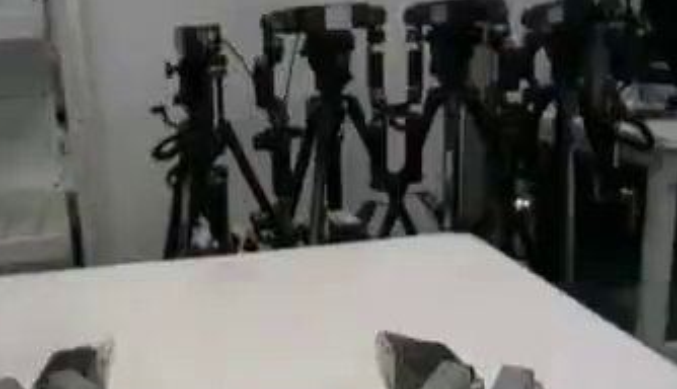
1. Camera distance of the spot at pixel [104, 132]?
approx. 1572 millimeters
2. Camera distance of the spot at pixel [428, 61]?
approx. 1578 millimeters
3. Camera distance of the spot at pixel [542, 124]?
approx. 1489 millimeters
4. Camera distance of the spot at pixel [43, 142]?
approx. 1389 millimeters
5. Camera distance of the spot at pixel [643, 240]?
approx. 1517 millimeters
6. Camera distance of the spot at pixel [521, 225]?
approx. 1342 millimeters
